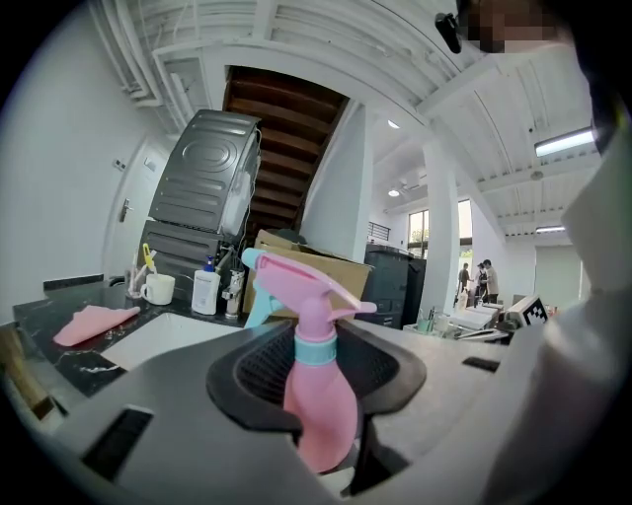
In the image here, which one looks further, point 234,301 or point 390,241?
point 390,241

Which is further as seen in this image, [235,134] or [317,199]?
[317,199]

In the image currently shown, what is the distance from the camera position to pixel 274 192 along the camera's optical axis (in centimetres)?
209.7

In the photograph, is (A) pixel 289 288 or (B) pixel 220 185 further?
(B) pixel 220 185

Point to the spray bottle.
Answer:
(318,396)

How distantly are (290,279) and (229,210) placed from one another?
2.899 feet

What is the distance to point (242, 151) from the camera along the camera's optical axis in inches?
29.76

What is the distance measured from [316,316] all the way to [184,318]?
1.717 feet

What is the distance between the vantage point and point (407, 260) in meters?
1.254

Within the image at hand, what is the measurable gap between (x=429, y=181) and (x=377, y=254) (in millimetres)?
1073

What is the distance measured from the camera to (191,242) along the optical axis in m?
0.671

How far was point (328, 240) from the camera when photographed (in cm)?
138.2

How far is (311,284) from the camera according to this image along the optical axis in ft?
0.309

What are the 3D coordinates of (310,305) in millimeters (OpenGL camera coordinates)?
(-3, -34, -91)

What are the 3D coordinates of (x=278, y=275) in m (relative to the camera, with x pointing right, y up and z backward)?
(-0.025, -0.017, -0.099)

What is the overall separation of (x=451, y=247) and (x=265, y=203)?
2429 millimetres

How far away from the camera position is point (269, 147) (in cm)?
155.6

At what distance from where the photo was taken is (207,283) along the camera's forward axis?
0.424 m
